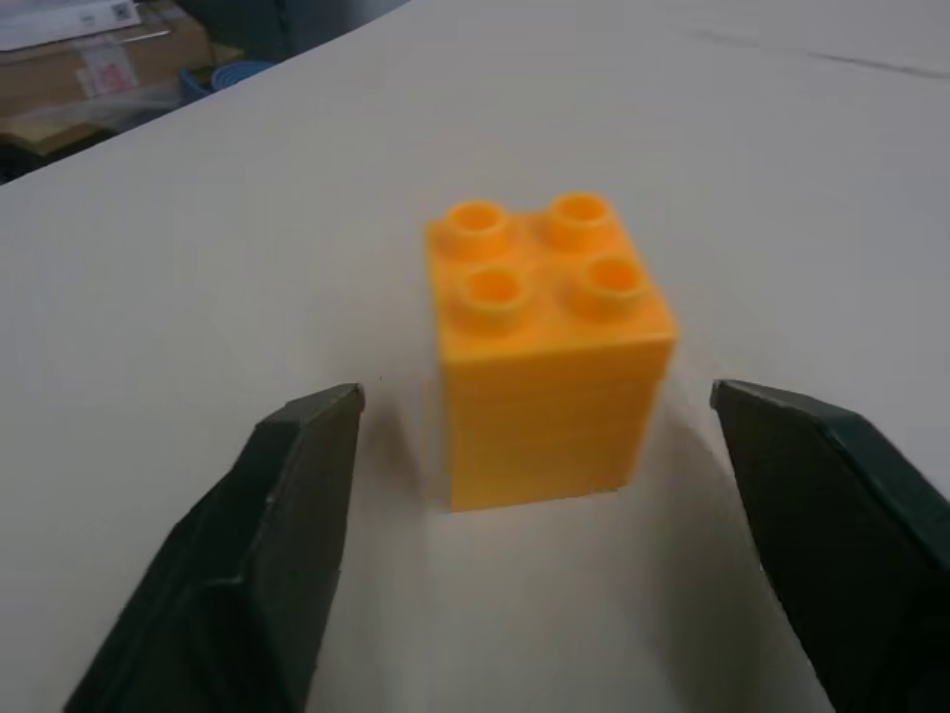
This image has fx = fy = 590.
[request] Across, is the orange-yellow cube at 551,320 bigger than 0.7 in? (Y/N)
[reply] Y.
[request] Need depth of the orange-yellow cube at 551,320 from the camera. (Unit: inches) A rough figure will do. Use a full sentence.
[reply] The camera is separated from the orange-yellow cube at 551,320 by 3 in.
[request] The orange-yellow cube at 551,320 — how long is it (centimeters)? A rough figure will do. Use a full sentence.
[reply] The overall length of the orange-yellow cube at 551,320 works out to 5 cm.
